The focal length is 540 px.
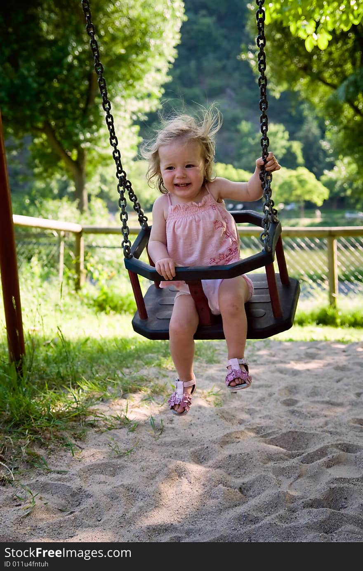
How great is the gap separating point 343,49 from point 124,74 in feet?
17.2

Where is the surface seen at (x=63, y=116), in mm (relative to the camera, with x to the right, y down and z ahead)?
(-2533, -3628, 11688)

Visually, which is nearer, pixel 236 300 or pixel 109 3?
pixel 236 300

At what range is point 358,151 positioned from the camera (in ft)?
45.7

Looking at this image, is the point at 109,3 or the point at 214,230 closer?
the point at 214,230

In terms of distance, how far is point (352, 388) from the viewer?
361cm

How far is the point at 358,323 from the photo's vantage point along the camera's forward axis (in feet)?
20.2

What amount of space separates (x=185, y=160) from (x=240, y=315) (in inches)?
27.2

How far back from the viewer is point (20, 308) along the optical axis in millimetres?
3051

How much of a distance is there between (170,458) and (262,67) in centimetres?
182

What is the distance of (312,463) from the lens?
264cm

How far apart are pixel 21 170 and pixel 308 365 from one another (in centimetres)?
2997

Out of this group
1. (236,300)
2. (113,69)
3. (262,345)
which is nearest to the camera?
(236,300)

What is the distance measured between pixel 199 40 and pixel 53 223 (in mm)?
43799

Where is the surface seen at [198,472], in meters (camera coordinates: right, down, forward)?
(0.08, 0.87, 2.54)

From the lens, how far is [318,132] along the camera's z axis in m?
40.4

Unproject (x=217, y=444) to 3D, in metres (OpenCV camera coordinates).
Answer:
(0.19, 0.82, 2.82)

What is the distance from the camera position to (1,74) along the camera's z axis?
35.6 ft

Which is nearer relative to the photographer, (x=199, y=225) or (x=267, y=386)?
(x=199, y=225)

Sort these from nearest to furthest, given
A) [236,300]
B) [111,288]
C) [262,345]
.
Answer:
[236,300] → [262,345] → [111,288]

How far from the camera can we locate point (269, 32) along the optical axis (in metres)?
13.2

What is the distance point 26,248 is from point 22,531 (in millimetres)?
5512

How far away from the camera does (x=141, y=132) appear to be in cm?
3606
